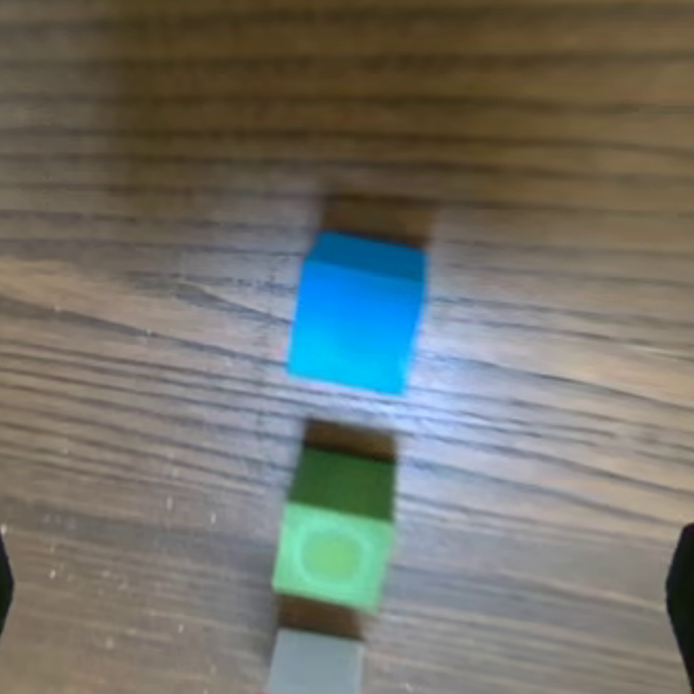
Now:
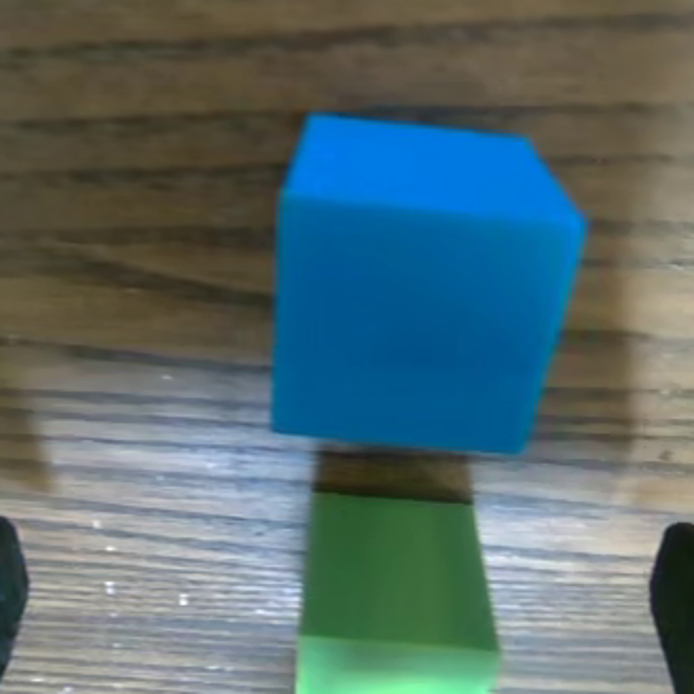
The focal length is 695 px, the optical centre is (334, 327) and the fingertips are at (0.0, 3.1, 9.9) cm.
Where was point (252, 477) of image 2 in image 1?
[267, 433]
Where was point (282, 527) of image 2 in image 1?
[281, 471]
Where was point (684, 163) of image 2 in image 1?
[505, 273]
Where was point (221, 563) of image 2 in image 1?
[240, 490]
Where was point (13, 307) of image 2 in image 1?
[155, 314]
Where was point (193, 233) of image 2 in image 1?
[255, 284]
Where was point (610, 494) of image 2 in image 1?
[478, 465]
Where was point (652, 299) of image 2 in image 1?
[493, 344]
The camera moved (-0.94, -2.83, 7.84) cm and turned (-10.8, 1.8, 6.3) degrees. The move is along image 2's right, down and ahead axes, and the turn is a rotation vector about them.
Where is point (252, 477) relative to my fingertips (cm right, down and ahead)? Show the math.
Match in image 1: (267, 433)
Lens distortion: small
Corrected for the turn = (267, 433) rotated by (10.8, -1.8, -6.3) degrees = (251, 309)
Parallax in y = 309 - 477 = -168 px
Pixels from centre = 309 - 327 = -18 px
Depth = (focal length * move down - pixels from centre * move ahead) / parallax = (695 * (-2.83) - (-18) * 7.84) / (-168) = (-1966.85 - (-141.12)) / (-168) = -1825.73 / (-168) = 10.9 cm
Right of the camera = (x - centre x) * depth / focal length = (252 - 334) * 10.9 / 695 = -1.3 cm
Down from the camera = (y - centre y) * depth / focal length = (477 - 327) * 10.9 / 695 = 2.4 cm
From the fingertips = (right, down, depth) - fingertips = (-1.3, 2.4, 10.9) - (0.0, 3.1, 9.9) = (-1.3, -0.7, 1.0) cm
Between the fingers? maybe
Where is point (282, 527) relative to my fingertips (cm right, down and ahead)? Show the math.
Match in image 1: (281, 471)
Lens distortion: small
Corrected for the turn = (281, 471) rotated by (10.8, -1.8, -6.3) degrees = (269, 344)
Parallax in y = 344 - 527 = -183 px
Pixels from centre = 344 - 327 = 17 px
Depth = (focal length * move down - pixels from centre * move ahead) / parallax = (695 * (-2.83) - 17 * 7.84) / (-183) = (-1966.85 - 133.28) / (-183) = -2100.13 / (-183) = 11.5 cm
Right of the camera = (x - centre x) * depth / focal length = (282 - 334) * 11.5 / 695 = -0.9 cm
Down from the camera = (y - centre y) * depth / focal length = (527 - 327) * 11.5 / 695 = 3.3 cm
From the fingertips = (right, down, depth) - fingertips = (-0.9, 3.3, 11.5) - (0.0, 3.1, 9.9) = (-0.9, 0.2, 1.6) cm
Between the fingers? maybe
